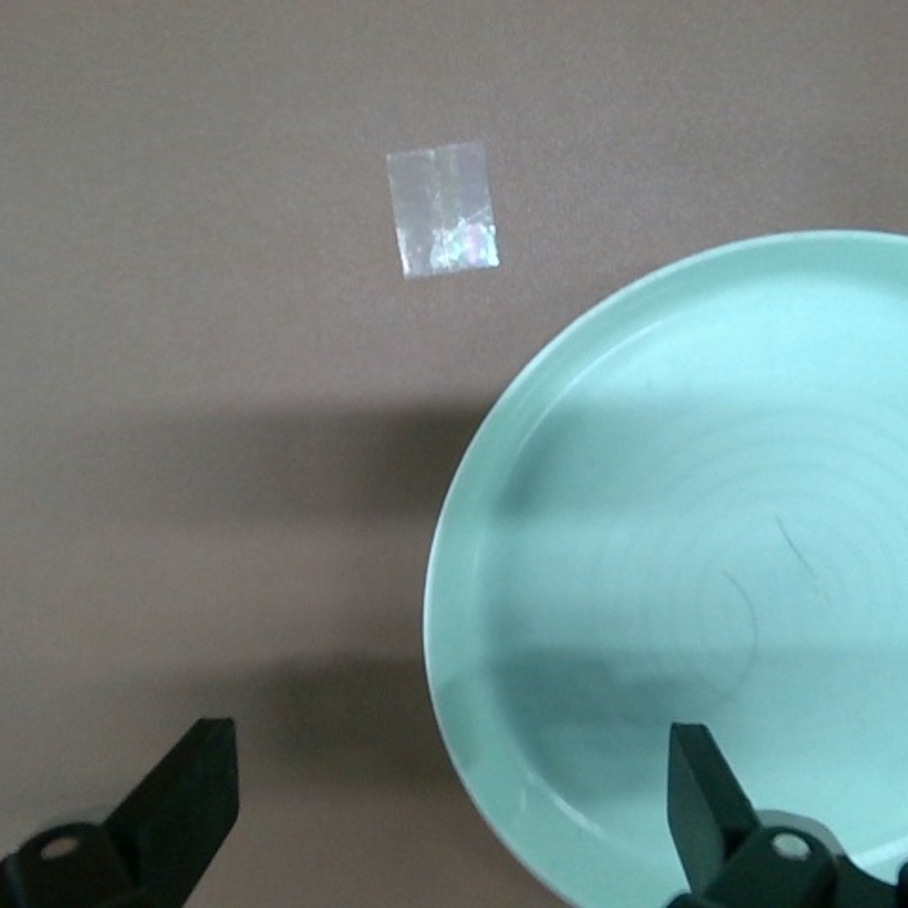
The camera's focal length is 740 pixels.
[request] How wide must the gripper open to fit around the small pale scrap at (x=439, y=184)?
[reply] Around 23mm.
